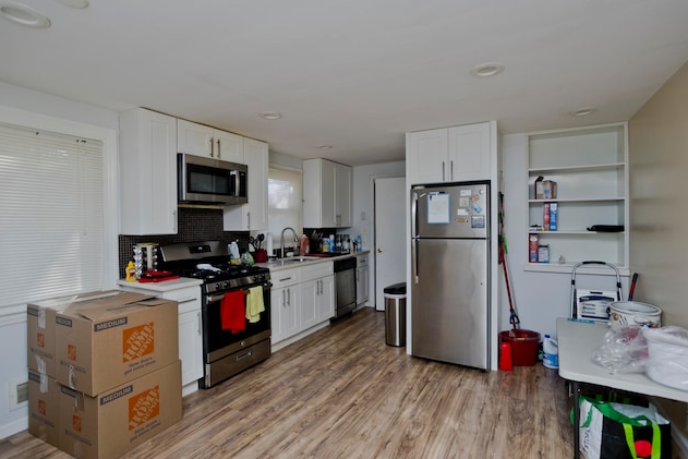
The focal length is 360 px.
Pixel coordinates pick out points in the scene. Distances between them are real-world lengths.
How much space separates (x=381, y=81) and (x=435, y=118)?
3.21ft

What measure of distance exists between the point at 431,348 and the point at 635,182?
2321 millimetres

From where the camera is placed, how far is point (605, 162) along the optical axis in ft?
11.8

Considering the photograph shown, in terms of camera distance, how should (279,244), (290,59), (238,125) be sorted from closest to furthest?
(290,59), (238,125), (279,244)

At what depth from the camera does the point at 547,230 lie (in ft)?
12.1

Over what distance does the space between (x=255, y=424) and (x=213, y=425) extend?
0.28m

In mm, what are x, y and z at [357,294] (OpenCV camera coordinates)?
(196, 973, 5357)

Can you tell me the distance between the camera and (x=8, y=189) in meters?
2.35

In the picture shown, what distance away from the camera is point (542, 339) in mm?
3691

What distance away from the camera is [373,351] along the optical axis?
3.80 metres

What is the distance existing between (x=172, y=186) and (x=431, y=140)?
94.3 inches

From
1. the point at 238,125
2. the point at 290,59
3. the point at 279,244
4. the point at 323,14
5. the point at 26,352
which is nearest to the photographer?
the point at 323,14

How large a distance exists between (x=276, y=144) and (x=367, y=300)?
2885 millimetres

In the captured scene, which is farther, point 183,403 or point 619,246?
point 619,246

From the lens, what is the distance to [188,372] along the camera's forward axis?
9.11ft

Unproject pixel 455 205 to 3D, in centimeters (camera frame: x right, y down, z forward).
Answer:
(103, -22, 334)

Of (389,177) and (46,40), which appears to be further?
(389,177)

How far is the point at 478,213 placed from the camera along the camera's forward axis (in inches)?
128

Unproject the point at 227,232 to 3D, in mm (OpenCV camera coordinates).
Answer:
(-1287, 37, 3975)

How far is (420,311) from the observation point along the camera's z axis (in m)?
3.56

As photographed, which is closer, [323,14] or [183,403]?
[323,14]

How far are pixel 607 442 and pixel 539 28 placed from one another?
2.09m

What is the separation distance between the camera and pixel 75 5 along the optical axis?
150cm
